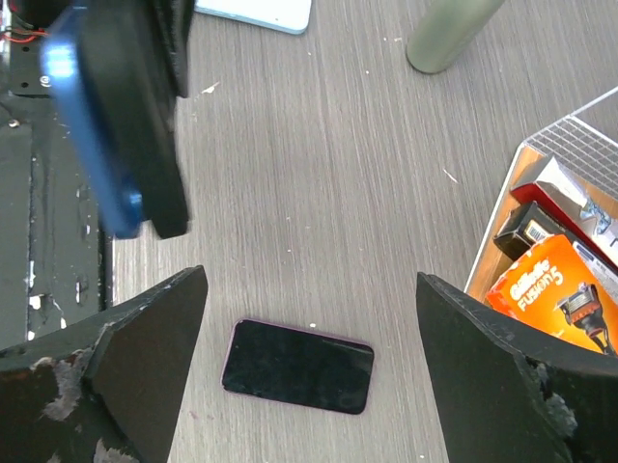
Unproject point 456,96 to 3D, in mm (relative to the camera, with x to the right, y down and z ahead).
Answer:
(186, -170, 522)

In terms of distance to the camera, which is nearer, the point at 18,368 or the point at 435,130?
the point at 18,368

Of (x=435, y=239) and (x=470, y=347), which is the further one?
(x=435, y=239)

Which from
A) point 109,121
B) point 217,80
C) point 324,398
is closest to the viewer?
point 109,121

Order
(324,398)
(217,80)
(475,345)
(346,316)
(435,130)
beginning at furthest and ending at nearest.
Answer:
(435,130), (217,80), (346,316), (324,398), (475,345)

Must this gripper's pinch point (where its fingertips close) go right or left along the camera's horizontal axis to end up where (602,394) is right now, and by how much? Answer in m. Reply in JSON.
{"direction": "right", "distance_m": 0.038}

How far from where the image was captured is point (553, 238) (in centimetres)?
41.4

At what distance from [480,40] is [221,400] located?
0.542 metres

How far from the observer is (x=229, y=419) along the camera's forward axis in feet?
1.294

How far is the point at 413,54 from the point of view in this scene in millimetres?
504

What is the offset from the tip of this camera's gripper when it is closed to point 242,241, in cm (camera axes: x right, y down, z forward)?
(-6.8, -0.7, 28.4)

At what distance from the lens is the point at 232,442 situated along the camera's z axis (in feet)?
1.282

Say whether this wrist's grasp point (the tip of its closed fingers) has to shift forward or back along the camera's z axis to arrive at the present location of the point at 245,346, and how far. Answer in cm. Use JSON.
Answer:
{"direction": "forward", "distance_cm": 25.3}

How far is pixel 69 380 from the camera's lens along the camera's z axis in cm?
7.0

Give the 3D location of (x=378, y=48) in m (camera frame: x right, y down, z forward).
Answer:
(0.086, -0.227, 0.515)

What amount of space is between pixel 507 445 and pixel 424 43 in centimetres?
48.8

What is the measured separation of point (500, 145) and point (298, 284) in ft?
1.023

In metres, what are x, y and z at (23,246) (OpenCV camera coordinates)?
(-0.265, 0.014, 0.390)

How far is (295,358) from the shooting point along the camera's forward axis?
0.410m

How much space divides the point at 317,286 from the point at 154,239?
17.1 centimetres

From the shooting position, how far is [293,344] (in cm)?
41.2

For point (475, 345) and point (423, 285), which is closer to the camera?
point (475, 345)

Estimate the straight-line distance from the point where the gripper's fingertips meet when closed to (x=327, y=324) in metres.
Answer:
0.293

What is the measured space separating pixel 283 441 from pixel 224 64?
1.325 ft

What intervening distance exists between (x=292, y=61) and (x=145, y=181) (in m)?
0.406

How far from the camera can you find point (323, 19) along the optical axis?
0.509 m

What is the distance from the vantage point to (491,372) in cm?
8.5
